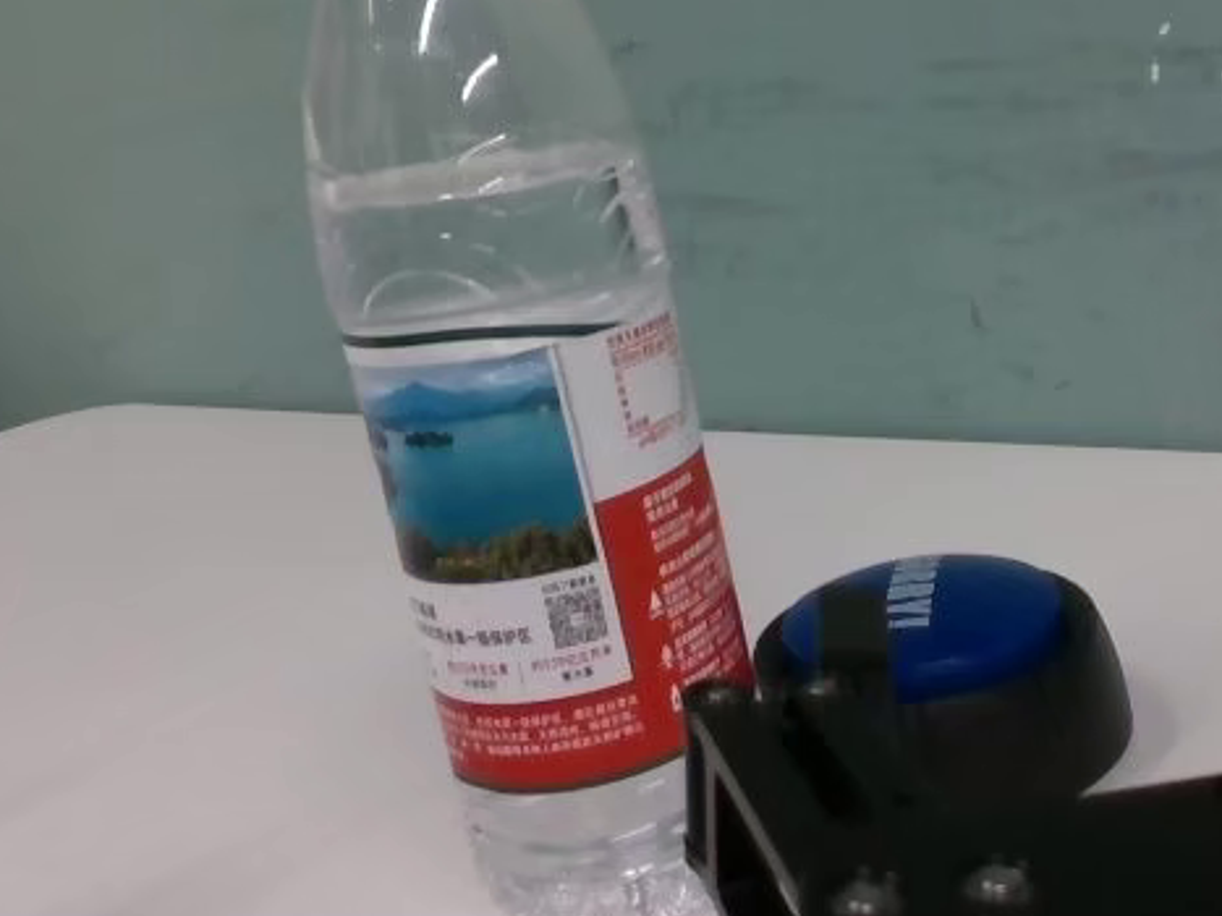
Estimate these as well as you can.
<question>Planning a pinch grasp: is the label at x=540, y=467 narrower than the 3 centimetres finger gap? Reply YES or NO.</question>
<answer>NO</answer>
